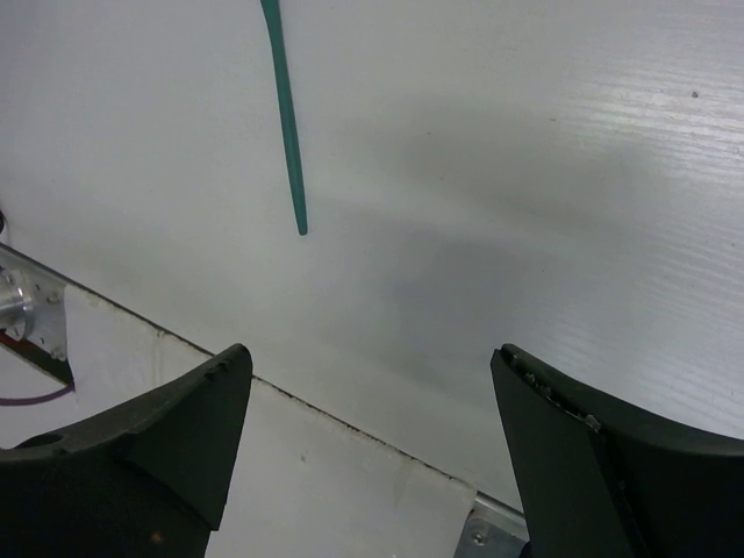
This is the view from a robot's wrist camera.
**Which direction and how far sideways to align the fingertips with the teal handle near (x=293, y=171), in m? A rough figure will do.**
left: 0.05

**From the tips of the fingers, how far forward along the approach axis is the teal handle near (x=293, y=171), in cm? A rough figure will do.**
16

